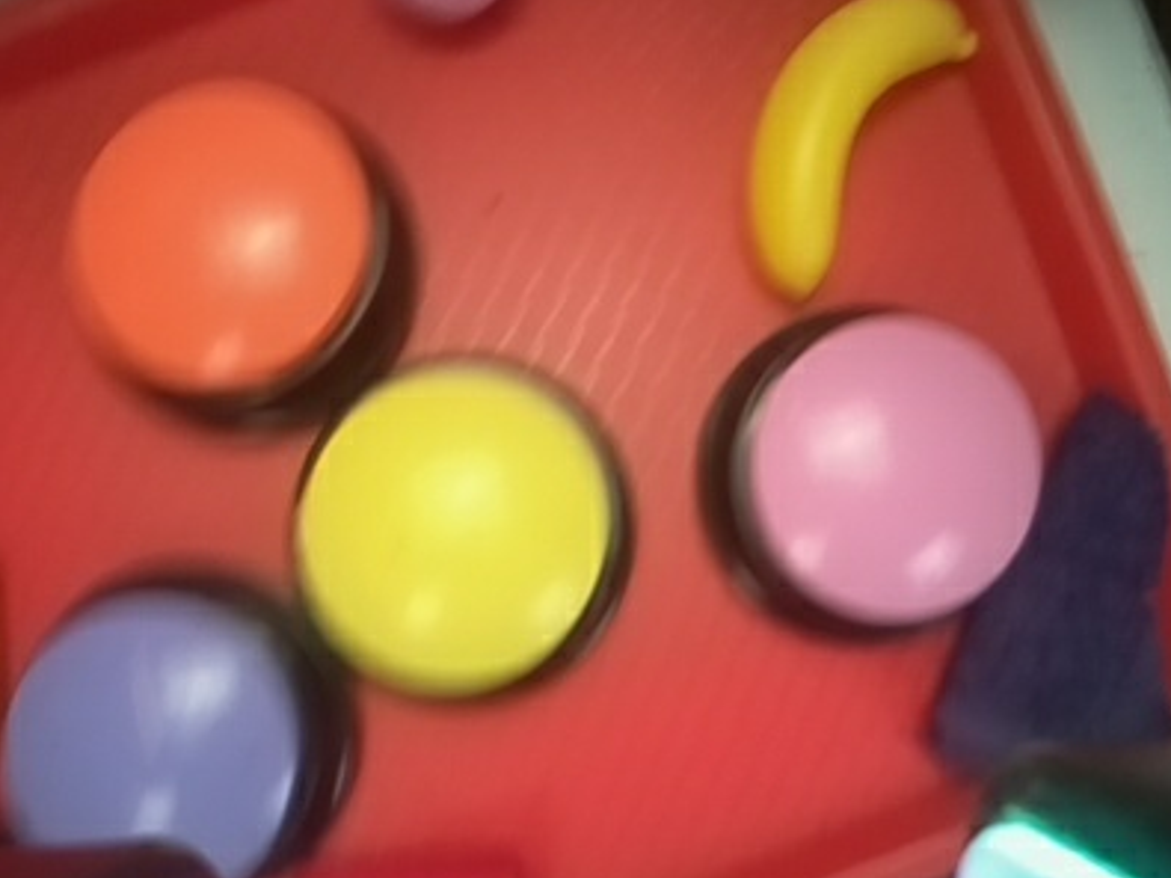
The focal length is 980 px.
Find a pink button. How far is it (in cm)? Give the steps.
Position in the image: (890, 467)
Edge pixels: (836, 622), (936, 321)
Size in the image = sqrt((936 - 836)**2 + (622 - 321)**2) = 317 px
Physical size ~ 7.7 cm
Distance = focal length * physical size / size in the image = 980 * 7.7 / 317 = 23.8 cm
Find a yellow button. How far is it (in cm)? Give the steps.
Position in the image: (455, 526)
Edge pixels: (460, 360), (460, 698)
Size in the image = 698 - 360 = 338 px
Physical size ~ 8.1 cm
Distance = focal length * physical size / size in the image = 980 * 8.1 / 338 = 23.5 cm
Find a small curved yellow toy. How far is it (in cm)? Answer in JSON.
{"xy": [834, 117], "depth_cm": 24.6}
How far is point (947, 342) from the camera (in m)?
0.234
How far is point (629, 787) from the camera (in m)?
0.257
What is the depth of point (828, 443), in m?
0.229
